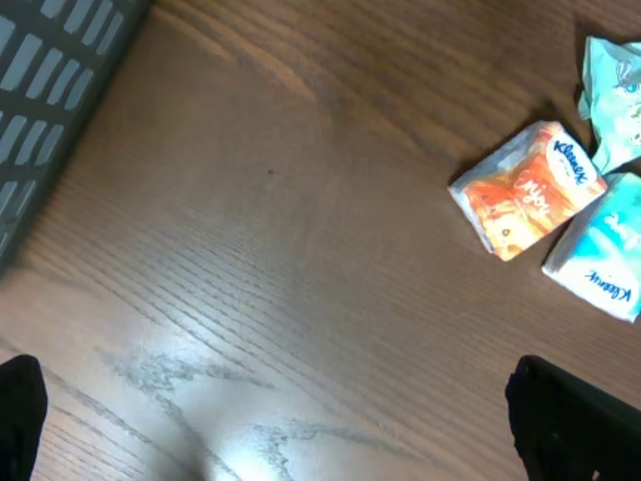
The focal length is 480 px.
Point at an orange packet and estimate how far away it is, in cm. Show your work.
Pixel: (532, 184)
Edge pixels: (474, 227), (582, 148)
Span in the image = √((582 − 474)² + (227 − 148)²) = 134 px
Real span ≈ 7.5 cm
Depth = focal length × real span / span in the image = 480 × 7.5 / 134 = 26.9 cm
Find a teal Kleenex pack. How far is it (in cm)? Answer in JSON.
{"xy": [621, 244], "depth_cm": 27.2}
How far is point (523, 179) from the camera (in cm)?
27.2
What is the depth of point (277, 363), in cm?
31.8
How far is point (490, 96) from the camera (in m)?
0.305
